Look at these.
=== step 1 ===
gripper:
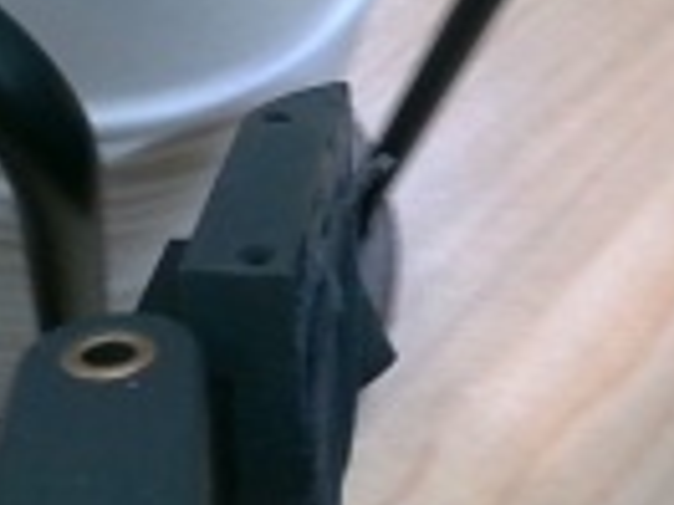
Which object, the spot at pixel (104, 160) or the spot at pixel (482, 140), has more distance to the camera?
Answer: spot at pixel (482, 140)
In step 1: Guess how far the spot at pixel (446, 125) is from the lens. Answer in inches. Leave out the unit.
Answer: 9.0
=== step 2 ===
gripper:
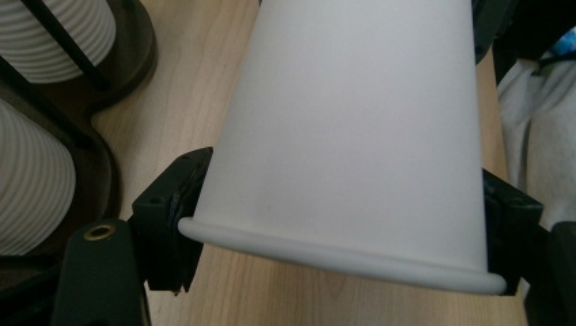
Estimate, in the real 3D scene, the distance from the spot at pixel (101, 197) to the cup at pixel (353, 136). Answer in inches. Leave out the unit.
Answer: 6.2
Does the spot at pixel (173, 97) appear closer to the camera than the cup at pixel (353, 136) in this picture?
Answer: no
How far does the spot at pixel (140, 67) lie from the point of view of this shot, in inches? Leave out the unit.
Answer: 7.4
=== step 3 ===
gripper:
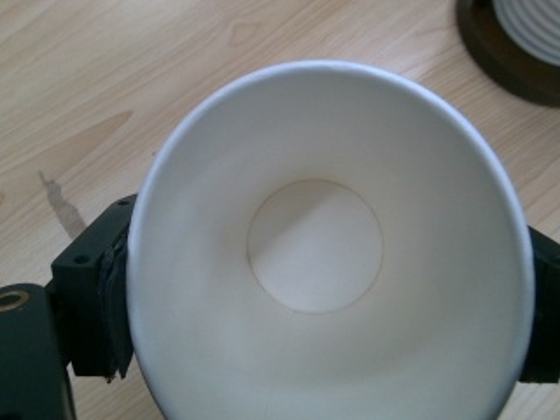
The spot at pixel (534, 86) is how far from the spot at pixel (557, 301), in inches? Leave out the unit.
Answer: 6.8
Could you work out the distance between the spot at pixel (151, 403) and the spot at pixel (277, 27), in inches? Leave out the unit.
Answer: 7.7
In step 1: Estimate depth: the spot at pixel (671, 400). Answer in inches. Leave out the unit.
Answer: 8.3
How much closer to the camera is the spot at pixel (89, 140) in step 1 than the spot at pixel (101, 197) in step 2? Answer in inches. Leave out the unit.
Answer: 3.1
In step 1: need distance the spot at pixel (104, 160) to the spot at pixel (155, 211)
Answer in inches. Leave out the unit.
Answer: 0.3
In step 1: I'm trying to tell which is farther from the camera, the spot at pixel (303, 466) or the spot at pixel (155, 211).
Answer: spot at pixel (155, 211)
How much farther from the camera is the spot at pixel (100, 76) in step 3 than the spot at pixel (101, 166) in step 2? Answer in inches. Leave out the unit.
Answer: 1.0
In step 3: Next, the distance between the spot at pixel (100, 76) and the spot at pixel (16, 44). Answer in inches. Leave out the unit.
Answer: 1.9
